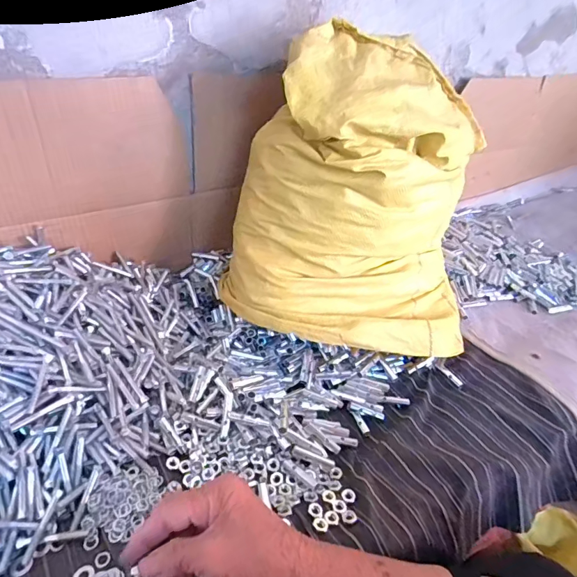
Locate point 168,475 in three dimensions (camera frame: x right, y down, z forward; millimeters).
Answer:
(-119, 187, 419)

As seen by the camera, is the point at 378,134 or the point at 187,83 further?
the point at 187,83

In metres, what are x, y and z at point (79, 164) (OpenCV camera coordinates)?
(-0.253, -0.151, 0.507)

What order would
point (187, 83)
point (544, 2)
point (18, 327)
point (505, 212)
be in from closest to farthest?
point (18, 327) < point (187, 83) < point (544, 2) < point (505, 212)

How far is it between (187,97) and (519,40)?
2.120ft

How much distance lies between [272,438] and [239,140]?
15.54 inches

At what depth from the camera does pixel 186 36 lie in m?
0.494

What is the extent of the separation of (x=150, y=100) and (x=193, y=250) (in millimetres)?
228

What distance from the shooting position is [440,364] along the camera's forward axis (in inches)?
22.84

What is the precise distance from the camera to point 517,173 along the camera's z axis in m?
0.997

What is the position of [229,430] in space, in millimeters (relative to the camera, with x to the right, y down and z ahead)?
(-65, 156, 462)

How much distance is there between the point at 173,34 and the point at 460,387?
0.562 metres

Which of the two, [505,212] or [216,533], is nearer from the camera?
[216,533]

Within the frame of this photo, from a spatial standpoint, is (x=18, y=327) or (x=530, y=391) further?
(x=530, y=391)

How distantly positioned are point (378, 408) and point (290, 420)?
0.368 ft

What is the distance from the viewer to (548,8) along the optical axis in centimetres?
76.4

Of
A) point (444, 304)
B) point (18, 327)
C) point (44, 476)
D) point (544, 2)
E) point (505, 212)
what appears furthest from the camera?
point (505, 212)

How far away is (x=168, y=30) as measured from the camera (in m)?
0.484

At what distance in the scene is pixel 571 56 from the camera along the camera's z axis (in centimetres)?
88.5

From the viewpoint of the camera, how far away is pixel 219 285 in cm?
60.6

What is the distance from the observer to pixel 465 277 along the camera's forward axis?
2.442 ft

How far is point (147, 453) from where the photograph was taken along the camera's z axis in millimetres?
422

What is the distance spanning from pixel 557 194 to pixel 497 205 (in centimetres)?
23.8
